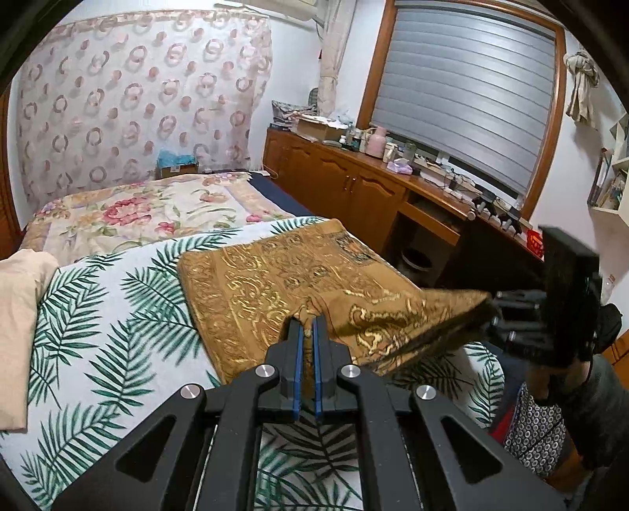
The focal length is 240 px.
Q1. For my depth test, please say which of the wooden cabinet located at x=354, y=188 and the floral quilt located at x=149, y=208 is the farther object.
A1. Comparing the floral quilt located at x=149, y=208 and the wooden cabinet located at x=354, y=188, the more distant object is the wooden cabinet.

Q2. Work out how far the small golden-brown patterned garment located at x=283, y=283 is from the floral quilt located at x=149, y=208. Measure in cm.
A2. The distance from the small golden-brown patterned garment located at x=283, y=283 to the floral quilt located at x=149, y=208 is 88.1 cm.

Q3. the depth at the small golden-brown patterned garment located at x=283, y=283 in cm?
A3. The camera sees the small golden-brown patterned garment located at x=283, y=283 at a depth of 28.5 cm.

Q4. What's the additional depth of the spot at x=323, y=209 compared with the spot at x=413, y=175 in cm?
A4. Behind the spot at x=413, y=175, at a greater camera distance, sits the spot at x=323, y=209, by 31.6 cm.

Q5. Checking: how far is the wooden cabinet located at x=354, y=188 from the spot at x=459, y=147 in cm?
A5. Straight-line distance, the wooden cabinet located at x=354, y=188 to the spot at x=459, y=147: 80.4 cm.

